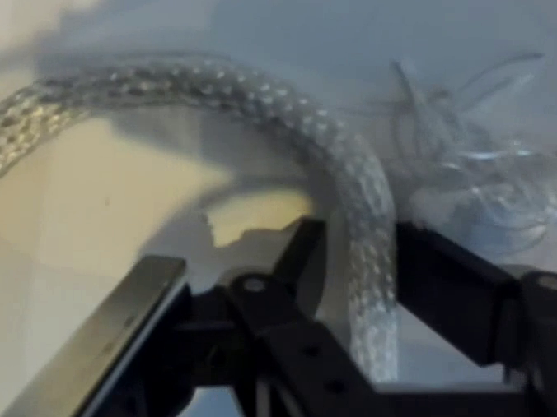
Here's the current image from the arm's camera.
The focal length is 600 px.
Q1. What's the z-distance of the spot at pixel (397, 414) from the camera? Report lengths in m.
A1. 0.091 metres

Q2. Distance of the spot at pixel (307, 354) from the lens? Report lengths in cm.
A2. 9.7 centimetres

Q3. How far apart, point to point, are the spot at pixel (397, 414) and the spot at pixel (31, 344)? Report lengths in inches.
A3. 4.9 inches

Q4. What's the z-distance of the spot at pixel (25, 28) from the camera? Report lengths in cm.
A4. 15.9 centimetres

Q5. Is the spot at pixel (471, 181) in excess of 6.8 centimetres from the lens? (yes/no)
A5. yes

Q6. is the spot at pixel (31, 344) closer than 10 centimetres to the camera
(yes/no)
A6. no

